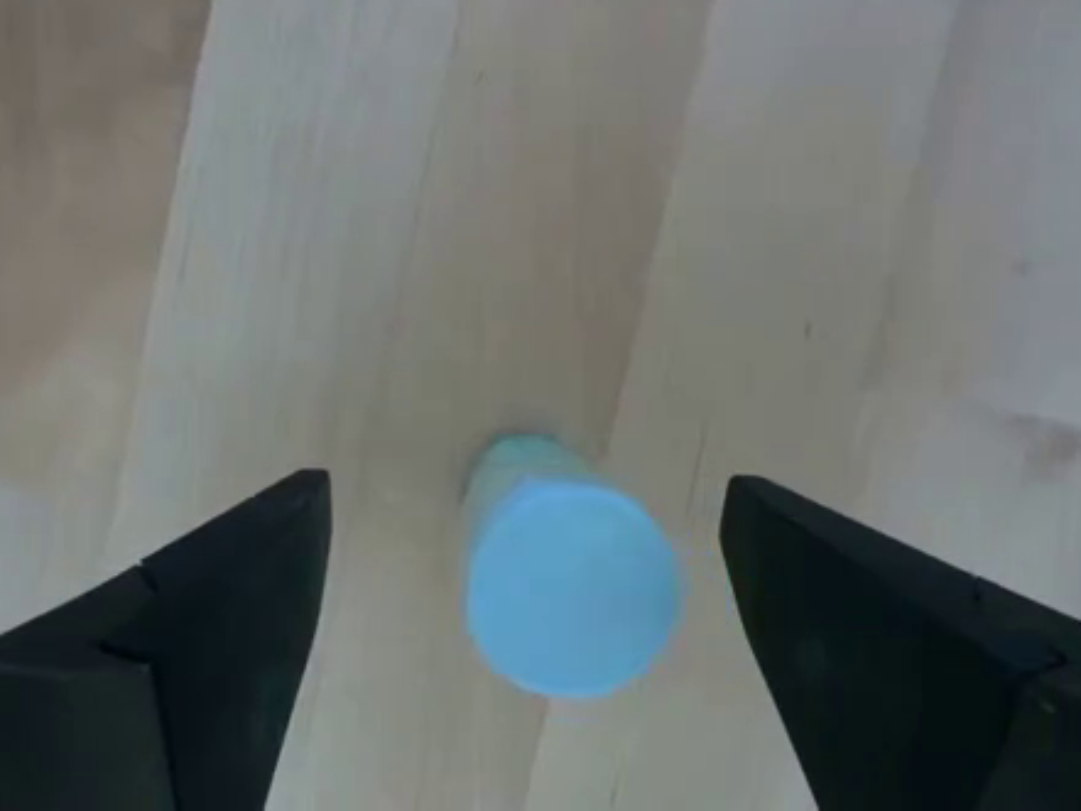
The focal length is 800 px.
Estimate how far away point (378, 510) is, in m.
0.157
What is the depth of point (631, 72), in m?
0.152
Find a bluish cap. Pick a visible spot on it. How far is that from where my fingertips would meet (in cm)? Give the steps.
Where the fingertips would meet: pixel (532, 516), depth ≈ 11.0 cm
Bluish cap: pixel (572, 589), depth ≈ 9.3 cm
Ahead = object depth - fingertip depth = 9.3 - 11.0 = -1.7 cm
Right of the fingertips ≈ 0.3 cm
Down from the fingertips ≈ 0.6 cm
Distance = √(ahead² + right² + down²) = √((-1.7)² + 0.3² + 0.6²) = 1.8 cm
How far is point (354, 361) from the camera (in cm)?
15.4
